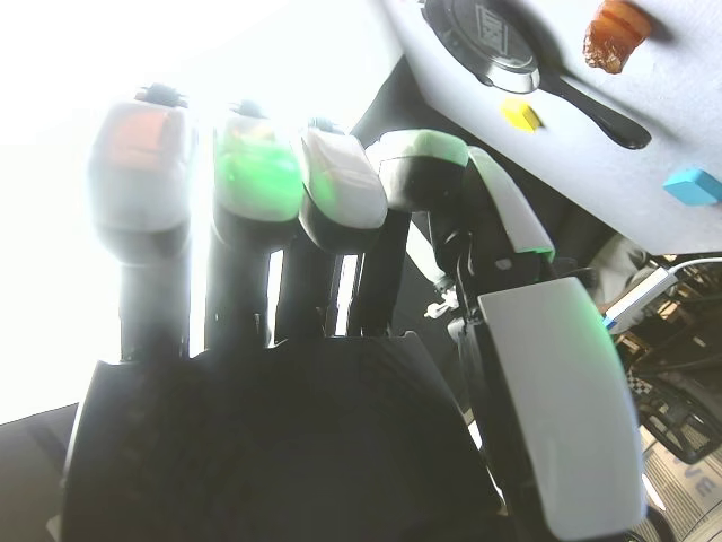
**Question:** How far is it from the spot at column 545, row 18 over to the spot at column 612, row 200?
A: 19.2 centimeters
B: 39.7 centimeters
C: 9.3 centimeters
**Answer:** B

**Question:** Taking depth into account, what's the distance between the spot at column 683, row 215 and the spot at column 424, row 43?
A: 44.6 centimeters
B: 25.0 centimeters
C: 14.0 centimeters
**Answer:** A

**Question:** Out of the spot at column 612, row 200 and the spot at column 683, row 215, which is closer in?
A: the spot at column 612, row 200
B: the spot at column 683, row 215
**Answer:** B

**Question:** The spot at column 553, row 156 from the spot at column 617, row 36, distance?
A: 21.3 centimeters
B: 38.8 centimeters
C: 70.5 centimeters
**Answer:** B

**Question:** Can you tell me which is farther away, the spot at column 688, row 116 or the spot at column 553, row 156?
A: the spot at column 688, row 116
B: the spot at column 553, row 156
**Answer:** B

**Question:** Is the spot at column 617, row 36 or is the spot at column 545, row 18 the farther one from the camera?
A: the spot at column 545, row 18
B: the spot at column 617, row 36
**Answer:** A

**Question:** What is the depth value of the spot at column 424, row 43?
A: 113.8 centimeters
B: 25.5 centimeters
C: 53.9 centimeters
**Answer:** C

